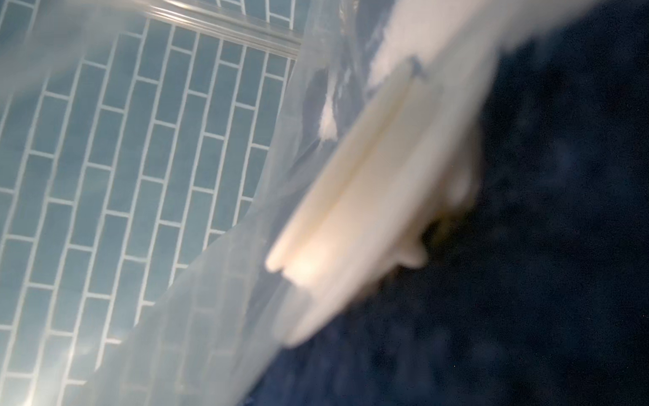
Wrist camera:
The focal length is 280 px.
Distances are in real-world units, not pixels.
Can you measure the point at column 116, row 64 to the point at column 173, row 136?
About 143 millimeters.
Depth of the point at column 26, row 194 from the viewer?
About 449 millimeters.
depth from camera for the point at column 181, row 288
About 476 millimeters.
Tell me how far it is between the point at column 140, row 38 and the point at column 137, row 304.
About 420 millimeters.
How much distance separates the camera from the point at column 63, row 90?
About 471 millimeters.
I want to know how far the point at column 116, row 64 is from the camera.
About 489 millimeters.
